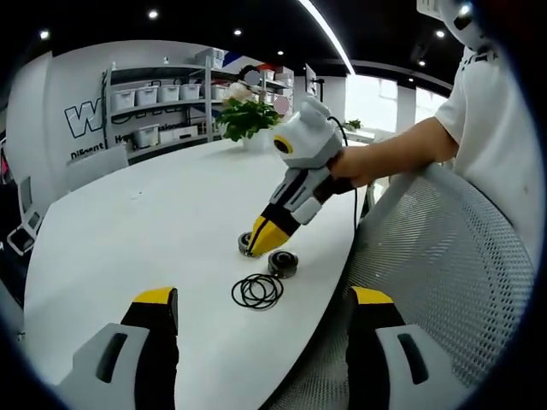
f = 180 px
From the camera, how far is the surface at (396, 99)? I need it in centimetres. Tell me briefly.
The surface at (396, 99) appears at a camera distance of 357.9 cm.

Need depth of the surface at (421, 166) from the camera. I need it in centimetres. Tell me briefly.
The surface at (421, 166) has a depth from the camera of 22.7 cm.

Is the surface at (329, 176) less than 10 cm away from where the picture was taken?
no

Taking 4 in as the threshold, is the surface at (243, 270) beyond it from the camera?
yes

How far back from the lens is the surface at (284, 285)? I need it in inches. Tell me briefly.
Relative to the camera, the surface at (284, 285) sits at a depth of 8.8 in.

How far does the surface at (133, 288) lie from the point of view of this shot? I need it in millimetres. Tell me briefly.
The estimated depth of the surface at (133, 288) from the camera is 191 mm.

